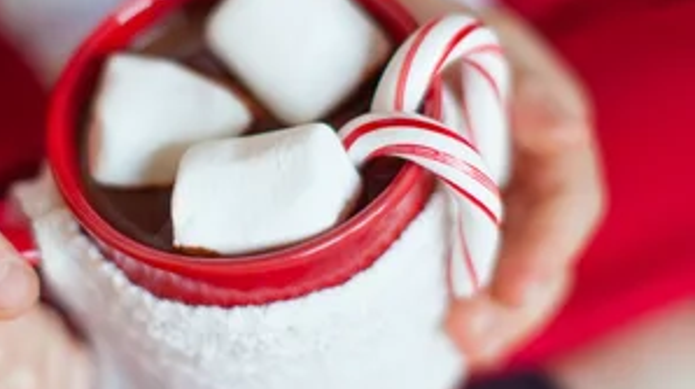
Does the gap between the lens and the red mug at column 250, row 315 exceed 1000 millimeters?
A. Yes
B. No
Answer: B.
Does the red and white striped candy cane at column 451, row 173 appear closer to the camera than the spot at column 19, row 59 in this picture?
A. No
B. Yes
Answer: B.
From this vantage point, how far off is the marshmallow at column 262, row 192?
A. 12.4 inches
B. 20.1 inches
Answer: B.
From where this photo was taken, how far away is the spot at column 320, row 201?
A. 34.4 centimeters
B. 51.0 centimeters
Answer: B.
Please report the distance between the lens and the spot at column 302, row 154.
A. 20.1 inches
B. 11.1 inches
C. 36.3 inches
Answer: A.
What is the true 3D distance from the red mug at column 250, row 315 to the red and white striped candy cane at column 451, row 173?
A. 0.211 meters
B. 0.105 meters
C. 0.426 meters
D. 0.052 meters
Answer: D.
